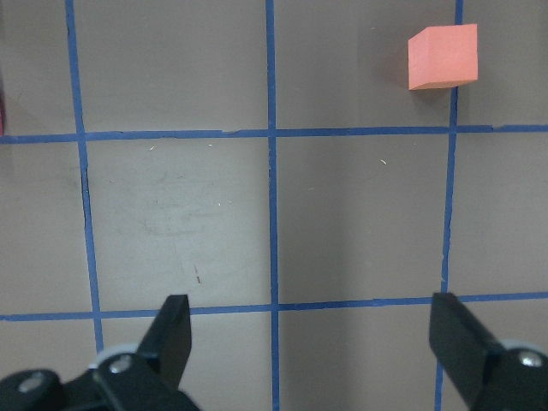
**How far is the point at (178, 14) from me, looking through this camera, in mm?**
486 mm.

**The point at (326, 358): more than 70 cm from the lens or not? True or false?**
False.

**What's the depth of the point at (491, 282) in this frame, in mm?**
568 mm.

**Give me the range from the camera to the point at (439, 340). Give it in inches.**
5.4 in.

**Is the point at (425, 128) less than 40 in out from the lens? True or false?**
True.

